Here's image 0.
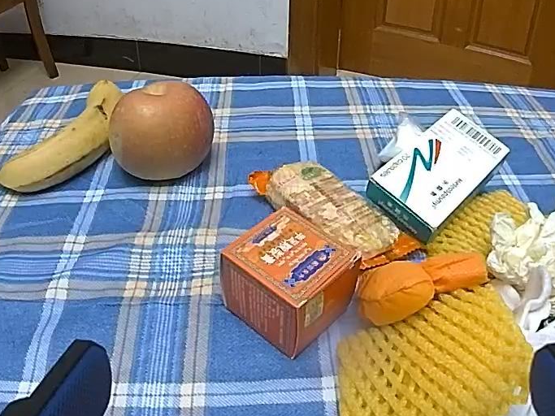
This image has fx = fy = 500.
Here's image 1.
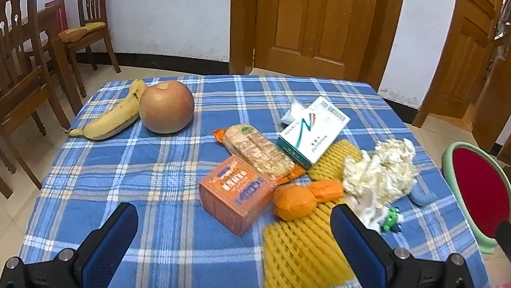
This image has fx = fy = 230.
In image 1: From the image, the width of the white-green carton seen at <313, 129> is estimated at 1.9 inches.
